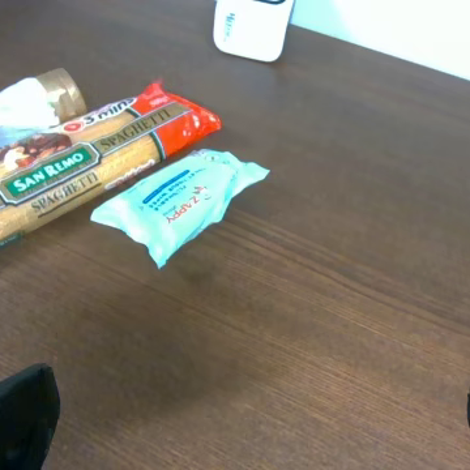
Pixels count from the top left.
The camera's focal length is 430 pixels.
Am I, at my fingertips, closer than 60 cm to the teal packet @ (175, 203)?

yep

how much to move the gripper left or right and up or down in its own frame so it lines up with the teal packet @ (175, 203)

left by 6.8 cm, down by 4.3 cm

